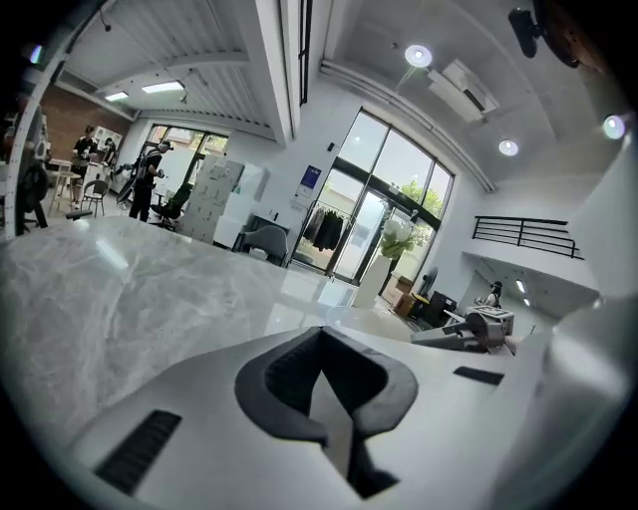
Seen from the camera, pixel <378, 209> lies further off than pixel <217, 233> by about 1.03 meters.
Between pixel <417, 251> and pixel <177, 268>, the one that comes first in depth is pixel <177, 268>.
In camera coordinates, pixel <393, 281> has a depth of 3.64 meters.
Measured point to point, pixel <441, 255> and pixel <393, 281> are 1.74 meters apart.
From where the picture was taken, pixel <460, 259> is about 3.78 meters away.
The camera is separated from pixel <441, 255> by 3.66 meters.
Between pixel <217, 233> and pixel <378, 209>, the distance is 3.64 meters.
